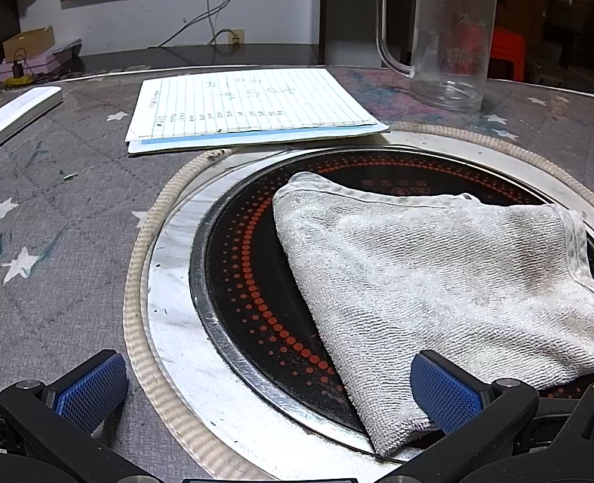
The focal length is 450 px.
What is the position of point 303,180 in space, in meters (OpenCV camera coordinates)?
(0.003, -0.031, 0.228)

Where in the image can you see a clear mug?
(450, 33)

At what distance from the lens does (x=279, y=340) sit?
0.166 m

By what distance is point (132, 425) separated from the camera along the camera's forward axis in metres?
0.128

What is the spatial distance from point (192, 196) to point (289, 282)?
85 mm

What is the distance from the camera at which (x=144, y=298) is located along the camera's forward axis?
17.7 cm

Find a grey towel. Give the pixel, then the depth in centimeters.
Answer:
(438,277), 18.2 centimeters

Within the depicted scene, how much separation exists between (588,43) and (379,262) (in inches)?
210.17

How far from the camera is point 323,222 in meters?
0.203

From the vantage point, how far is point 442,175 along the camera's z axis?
276mm

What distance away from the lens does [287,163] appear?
0.276 meters

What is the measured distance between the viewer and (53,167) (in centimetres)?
26.7

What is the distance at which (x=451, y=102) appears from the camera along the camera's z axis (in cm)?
38.3

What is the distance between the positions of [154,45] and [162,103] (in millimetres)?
2063

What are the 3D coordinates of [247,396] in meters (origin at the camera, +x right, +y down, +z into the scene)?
(-0.016, 0.052, 0.144)

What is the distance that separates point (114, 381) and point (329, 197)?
133mm

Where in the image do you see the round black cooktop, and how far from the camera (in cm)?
[247,289], 18.7 cm

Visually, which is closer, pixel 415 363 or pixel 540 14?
pixel 415 363

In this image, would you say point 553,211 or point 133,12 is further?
point 133,12

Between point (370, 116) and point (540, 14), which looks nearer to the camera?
point (370, 116)
